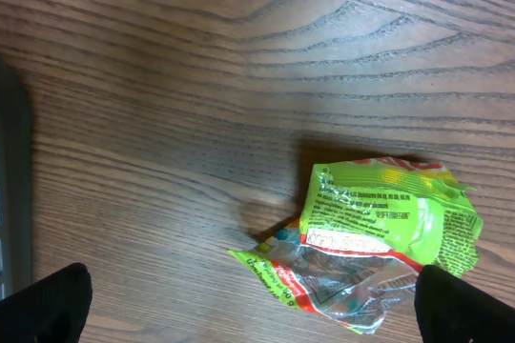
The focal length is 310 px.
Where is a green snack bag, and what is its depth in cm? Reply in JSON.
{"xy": [377, 237], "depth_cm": 16.9}
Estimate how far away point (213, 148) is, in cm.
20.7
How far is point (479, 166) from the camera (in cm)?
20.0
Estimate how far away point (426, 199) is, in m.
0.161
